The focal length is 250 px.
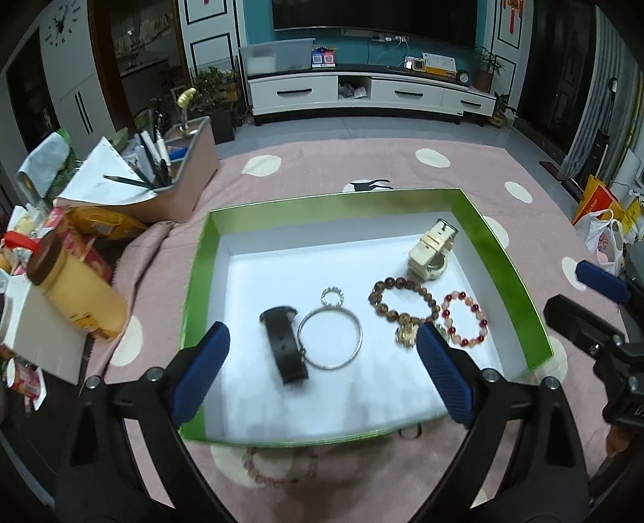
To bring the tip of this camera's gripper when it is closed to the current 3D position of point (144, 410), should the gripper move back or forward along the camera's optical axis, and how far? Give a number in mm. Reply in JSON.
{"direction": "back", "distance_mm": 84}

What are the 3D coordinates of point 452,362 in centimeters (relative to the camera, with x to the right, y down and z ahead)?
(4.8, 4.0, 7.6)

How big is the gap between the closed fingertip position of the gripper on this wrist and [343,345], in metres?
0.097

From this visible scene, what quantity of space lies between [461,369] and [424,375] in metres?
0.144

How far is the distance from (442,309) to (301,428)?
176 mm

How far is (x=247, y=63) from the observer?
120.4cm

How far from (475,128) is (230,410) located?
7.955ft

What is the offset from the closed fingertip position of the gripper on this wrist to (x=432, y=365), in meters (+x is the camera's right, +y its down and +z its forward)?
(0.047, 0.012, -0.041)

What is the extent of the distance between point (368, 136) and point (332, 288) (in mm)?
1465

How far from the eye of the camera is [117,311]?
0.213m

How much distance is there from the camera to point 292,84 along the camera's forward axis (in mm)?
1358

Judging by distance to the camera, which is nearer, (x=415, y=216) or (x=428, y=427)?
(x=428, y=427)

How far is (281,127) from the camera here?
1.543 meters

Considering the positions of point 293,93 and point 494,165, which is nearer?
point 494,165

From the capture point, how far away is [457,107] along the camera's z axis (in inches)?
60.65

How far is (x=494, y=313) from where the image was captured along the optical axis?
7.85 inches

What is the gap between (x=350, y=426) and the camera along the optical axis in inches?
6.58

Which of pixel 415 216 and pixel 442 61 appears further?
pixel 442 61

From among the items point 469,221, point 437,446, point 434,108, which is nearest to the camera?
point 437,446

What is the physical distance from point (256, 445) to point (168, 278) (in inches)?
9.14

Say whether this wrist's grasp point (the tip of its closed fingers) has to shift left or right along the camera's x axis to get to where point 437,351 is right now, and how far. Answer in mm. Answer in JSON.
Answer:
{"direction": "right", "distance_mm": 46}

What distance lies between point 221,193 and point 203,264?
0.656ft

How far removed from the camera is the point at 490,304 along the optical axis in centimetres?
20.7

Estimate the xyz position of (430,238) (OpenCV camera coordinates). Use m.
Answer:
(0.101, -0.016, 0.217)

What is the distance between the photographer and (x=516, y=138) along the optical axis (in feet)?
5.543

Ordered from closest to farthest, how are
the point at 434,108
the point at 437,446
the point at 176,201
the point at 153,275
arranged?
the point at 437,446 < the point at 153,275 < the point at 176,201 < the point at 434,108

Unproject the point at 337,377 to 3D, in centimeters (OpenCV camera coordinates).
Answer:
(1.4, 10.6, 19.5)
